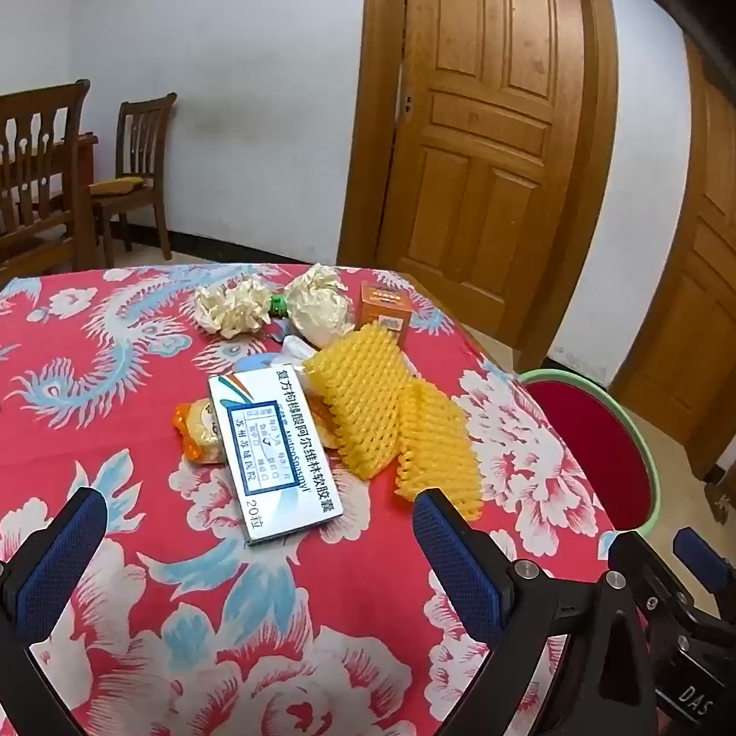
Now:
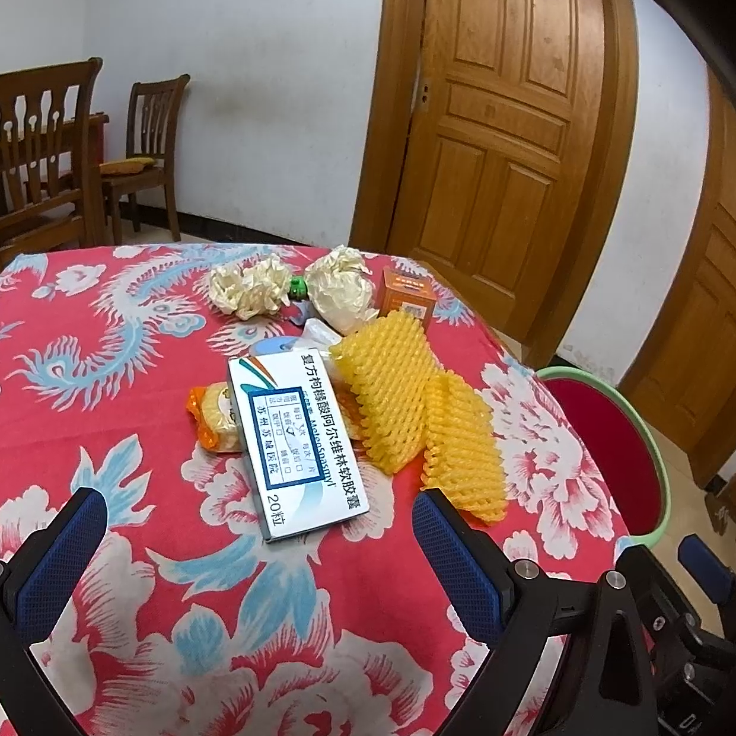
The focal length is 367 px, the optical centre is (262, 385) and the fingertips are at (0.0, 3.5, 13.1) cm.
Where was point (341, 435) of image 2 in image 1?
[315, 444]
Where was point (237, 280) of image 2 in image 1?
[220, 301]
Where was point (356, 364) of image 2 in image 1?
[327, 377]
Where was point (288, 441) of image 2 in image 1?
[264, 451]
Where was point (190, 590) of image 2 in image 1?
[177, 590]
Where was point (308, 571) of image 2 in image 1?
[287, 571]
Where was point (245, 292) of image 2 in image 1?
[227, 312]
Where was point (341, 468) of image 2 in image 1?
[315, 475]
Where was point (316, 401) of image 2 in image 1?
[291, 413]
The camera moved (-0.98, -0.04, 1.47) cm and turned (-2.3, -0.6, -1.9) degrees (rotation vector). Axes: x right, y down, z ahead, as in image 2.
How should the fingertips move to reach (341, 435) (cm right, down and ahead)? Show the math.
Same point in image 1: (315, 444)
Lens distortion: small
Corrected for the turn = (315, 444) rotated by (2.3, 0.6, 1.9) degrees = (317, 431)
Disparity in x = 317 − 341 = -24 px
Pixels from centre = 317 − 262 = 55 px
Depth = (focal length × move right − pixels from centre × move ahead) ÷ disparity = (367 × (-0.98) − 55 × 1.47) ÷ (-24) = (-359.66 − 80.85) ÷ (-24) = -440.51 ÷ (-24) = 18.4 cm
Right of the camera = (x − centre x) × depth ÷ focal length = (341 − 262) × 18.4 ÷ 367 = 4.0 cm
Down from the camera = (y − centre y) × depth ÷ focal length = (435 − 385) × 18.4 ÷ 367 = 2.5 cm
From the fingertips = (right, down, depth) − fingertips = (4.0, 2.5, 18.4) − (0.0, 3.5, 13.1) = (4.0, -1.0, 5.3) cm
Is that point where the fingertips would close? no
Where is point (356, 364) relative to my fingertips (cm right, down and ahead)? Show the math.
Same point in image 1: (327, 377)
Lens distortion: too large to triangulate
Depth by eye ≈ 18.6 cm
Right of the camera = (x − centre x) × depth ÷ focal length = (356 − 262) × 18.6 ÷ 367 = 4.8 cm
Down from the camera = (y − centre y) × depth ÷ focal length = (364 − 385) × 18.6 ÷ 367 = -1.1 cm
From the fingertips = (right, down, depth) − fingertips = (4.8, -1.1, 18.6) − (0.0, 3.5, 13.1) = (4.8, -4.6, 5.5) cm
Is that point where the fingertips would close? no
